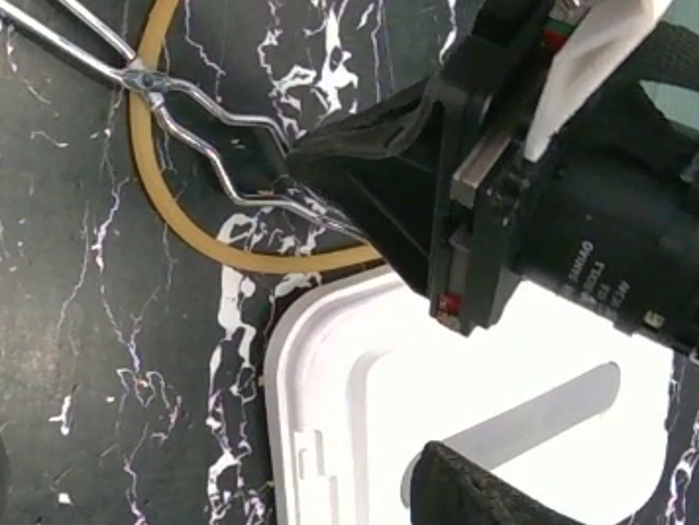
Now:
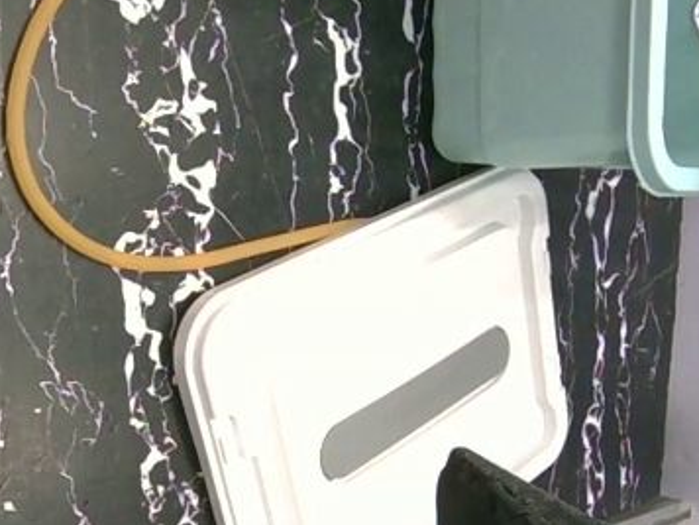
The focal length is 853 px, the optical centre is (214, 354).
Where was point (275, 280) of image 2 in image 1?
[388, 287]
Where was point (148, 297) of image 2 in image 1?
[247, 288]
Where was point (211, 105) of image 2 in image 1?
[351, 79]
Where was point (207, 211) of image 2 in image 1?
hidden
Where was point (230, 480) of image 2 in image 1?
[303, 497]
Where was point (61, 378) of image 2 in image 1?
[141, 367]
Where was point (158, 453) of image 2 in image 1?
[230, 456]
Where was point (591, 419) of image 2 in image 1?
[684, 465]
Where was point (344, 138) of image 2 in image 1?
hidden
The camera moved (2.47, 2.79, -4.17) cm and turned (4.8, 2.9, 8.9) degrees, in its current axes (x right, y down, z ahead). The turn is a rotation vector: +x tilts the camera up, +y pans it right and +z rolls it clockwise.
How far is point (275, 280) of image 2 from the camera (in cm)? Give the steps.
Match in image 1: (388, 287)
Lens distortion: small
Without the rotation = (388, 287) rotated by (-4.8, -2.9, -8.9) degrees = (336, 336)
Parallax in x = 336 - 275 = 61 px
Pixels from centre = 336 - 214 = 122 px
Depth = (focal length * move right - pixels from centre * move ahead) / parallax = (853 * 2.47 - 122 * (-4.17)) / 61 = (2106.91 - (-508.74)) / 61 = 2615.65 / 61 = 42.9 cm
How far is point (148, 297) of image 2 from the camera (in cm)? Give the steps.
Match in image 1: (247, 288)
Lens distortion: small
Without the rotation = (247, 288) rotated by (-4.8, -2.9, -8.9) degrees = (199, 358)
Parallax in y = 358 - 297 = 61 px
Pixels from centre = 358 - 354 = 4 px
Depth = (focal length * move down - pixels from centre * move ahead) / parallax = (853 * 2.79 - 4 * (-4.17)) / 61 = (2379.87 - (-16.68)) / 61 = 2396.55 / 61 = 39.3 cm
